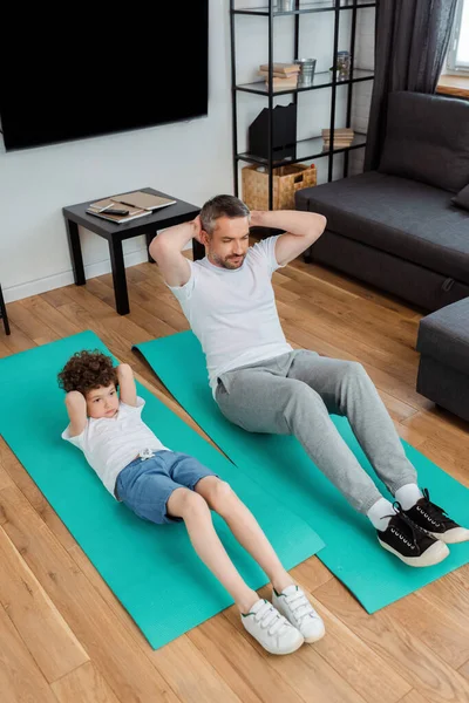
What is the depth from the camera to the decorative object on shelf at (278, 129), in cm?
393.4
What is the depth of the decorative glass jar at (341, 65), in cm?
403.9
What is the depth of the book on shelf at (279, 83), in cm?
374.2
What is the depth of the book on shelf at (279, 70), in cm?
371.3
